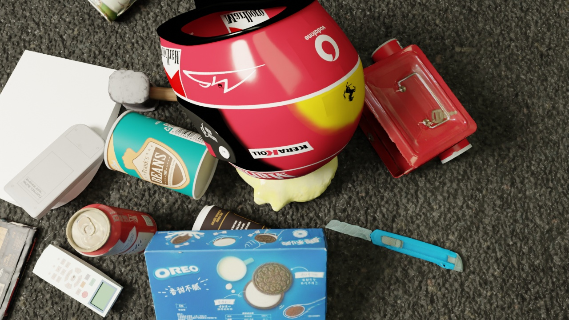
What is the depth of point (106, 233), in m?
0.55
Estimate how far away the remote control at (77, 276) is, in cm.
64.2
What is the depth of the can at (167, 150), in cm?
63.6
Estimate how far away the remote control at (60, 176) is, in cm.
62.7
